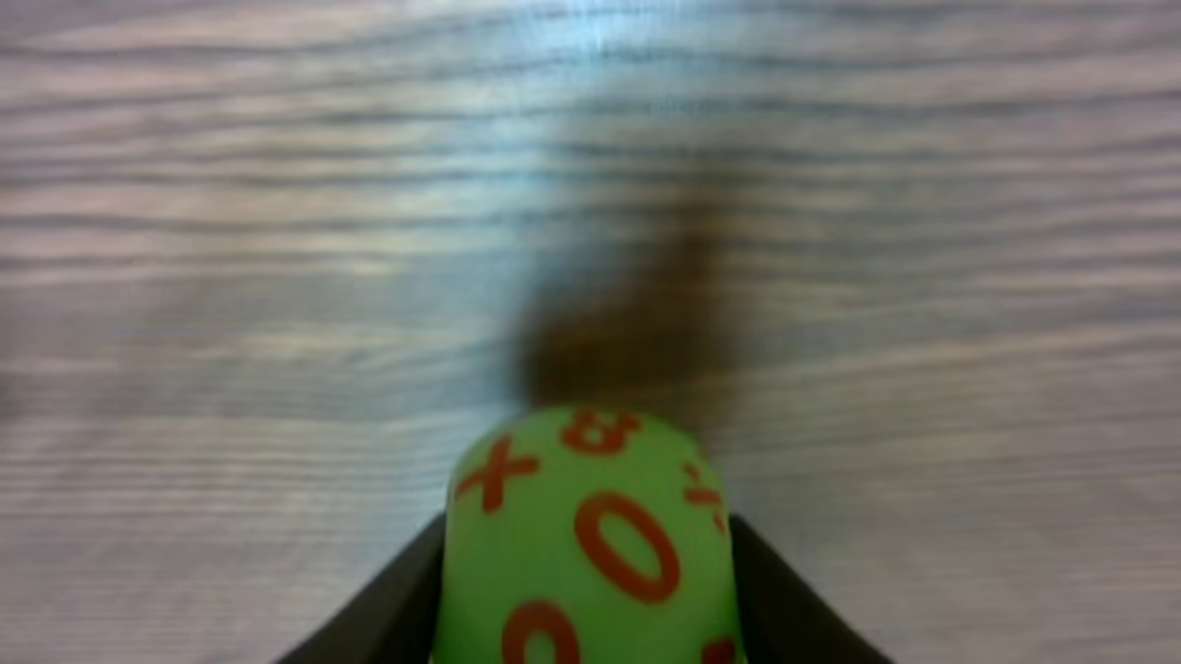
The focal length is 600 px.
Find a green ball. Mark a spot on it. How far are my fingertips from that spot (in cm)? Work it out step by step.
Where the fingertips would meet: pixel (583, 549), depth: about 9.5 cm
Green ball: pixel (587, 569), depth: about 6.5 cm
Ahead = object depth - fingertip depth = 6.5 - 9.5 = -3.0 cm
Right of the fingertips: about 0.0 cm
Down from the fingertips: about -0.9 cm
Total distance = sqrt(ahead^2 + right^2 + down^2) = sqrt((-3.0)^2 + 0.0^2 + (-0.9)^2) = 3.1 cm
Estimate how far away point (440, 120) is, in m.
0.122
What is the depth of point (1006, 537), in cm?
14.4
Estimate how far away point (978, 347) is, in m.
0.130
